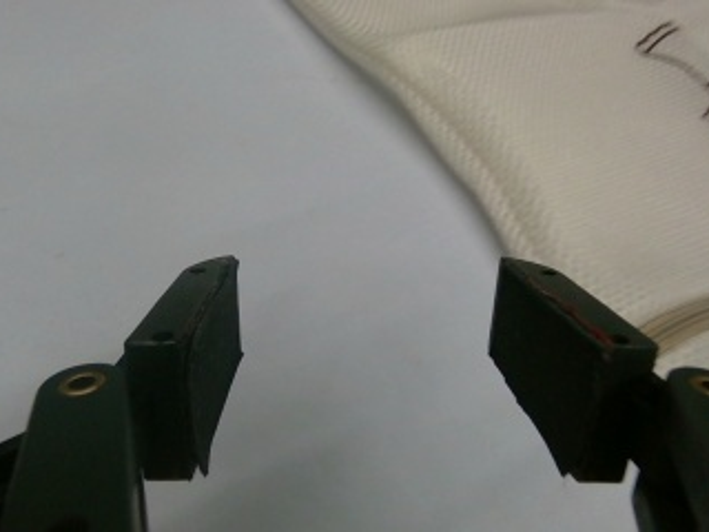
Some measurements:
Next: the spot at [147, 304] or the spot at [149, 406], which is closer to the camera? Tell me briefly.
The spot at [149, 406], I think.
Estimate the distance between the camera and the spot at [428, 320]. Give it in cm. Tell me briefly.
Estimated at 17.4 centimeters.
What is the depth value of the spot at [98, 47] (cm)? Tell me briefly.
Roughly 22.8 centimeters from the viewpoint.
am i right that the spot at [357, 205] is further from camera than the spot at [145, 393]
Yes.
